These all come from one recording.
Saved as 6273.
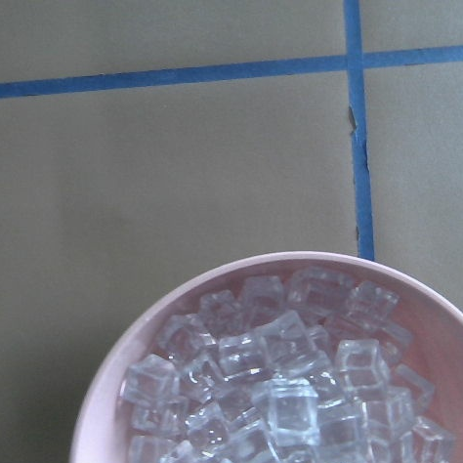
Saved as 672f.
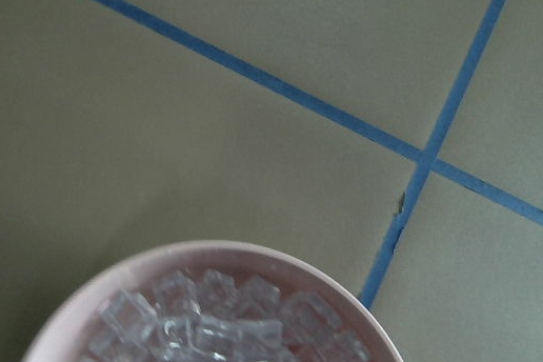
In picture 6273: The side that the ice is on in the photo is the left.
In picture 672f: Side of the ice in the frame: left.
